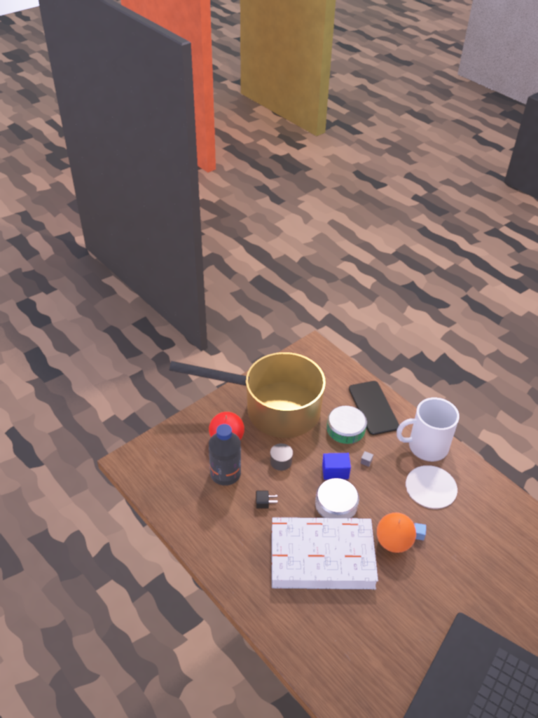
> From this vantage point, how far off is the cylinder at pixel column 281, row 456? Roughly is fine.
about 152 cm
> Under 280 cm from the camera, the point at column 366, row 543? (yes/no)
yes
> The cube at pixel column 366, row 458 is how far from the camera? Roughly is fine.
about 154 cm
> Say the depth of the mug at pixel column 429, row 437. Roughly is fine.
about 151 cm
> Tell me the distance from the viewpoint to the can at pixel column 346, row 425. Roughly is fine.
about 158 cm
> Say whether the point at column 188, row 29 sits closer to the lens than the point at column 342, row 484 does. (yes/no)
no
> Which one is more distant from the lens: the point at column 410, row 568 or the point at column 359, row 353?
the point at column 359, row 353
